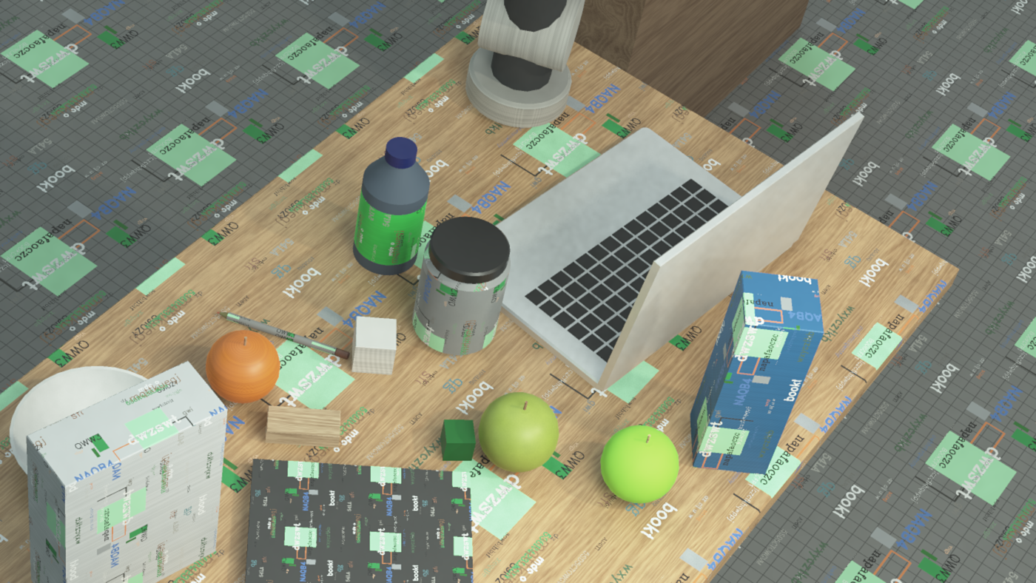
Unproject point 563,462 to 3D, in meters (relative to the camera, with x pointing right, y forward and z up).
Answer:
(0.042, 1.877, -0.159)

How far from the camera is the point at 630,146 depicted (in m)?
2.161

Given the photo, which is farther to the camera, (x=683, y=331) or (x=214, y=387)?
(x=683, y=331)

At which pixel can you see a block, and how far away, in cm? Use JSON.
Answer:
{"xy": [374, 345], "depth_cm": 188.5}

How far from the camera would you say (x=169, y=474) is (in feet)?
5.300

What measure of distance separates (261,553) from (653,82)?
1437 mm

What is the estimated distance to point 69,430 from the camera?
5.139 ft

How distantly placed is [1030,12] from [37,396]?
7.869 ft

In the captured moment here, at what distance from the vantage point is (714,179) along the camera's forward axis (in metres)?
2.148

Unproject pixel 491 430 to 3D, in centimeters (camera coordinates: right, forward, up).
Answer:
(-2.4, 182.2, -12.6)

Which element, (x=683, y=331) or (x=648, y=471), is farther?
(x=683, y=331)

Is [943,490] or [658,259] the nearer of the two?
[658,259]

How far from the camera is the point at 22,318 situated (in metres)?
2.834

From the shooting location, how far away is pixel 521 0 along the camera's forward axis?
2.044 meters

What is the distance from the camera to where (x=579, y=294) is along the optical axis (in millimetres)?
2004

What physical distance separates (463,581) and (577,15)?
2.139 feet

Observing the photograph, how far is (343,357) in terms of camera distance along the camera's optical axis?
1.914m

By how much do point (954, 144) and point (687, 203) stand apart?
140.6cm

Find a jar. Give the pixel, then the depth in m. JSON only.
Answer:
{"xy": [462, 285], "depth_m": 1.868}
